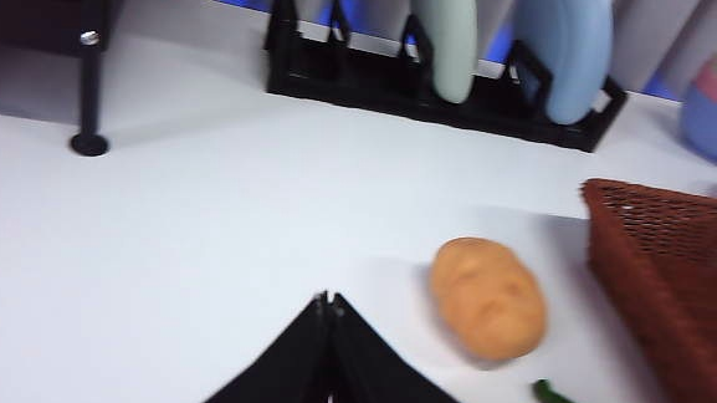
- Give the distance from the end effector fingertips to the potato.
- ~232 mm.
